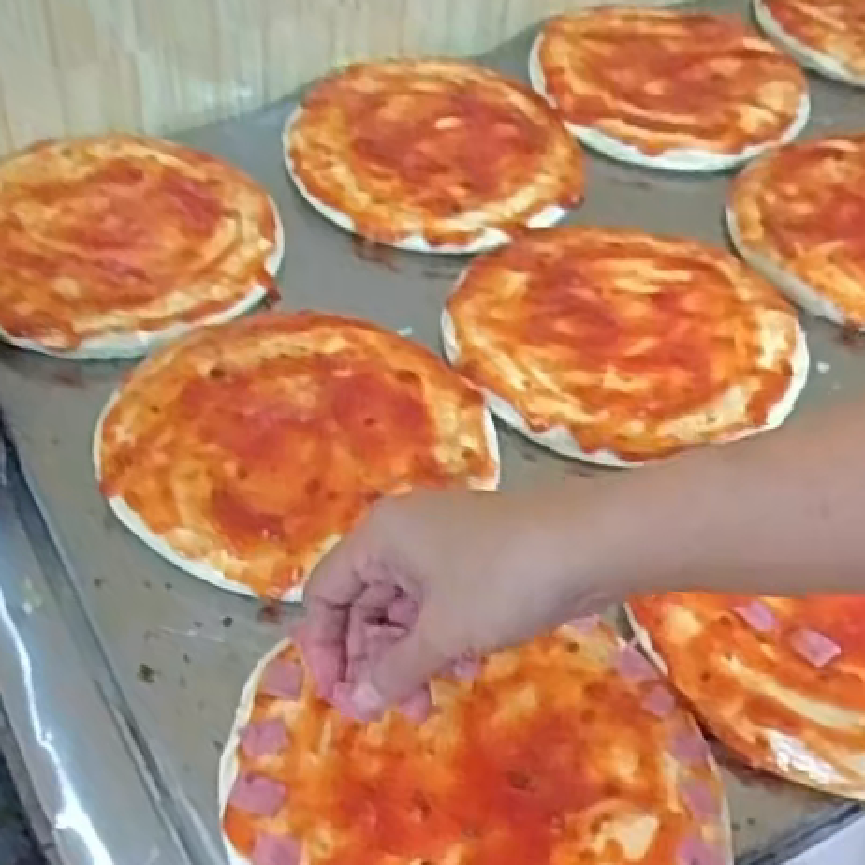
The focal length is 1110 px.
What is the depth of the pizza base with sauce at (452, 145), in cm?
77.8
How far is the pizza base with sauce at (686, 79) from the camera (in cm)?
84.0
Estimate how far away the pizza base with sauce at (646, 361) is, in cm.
64.8
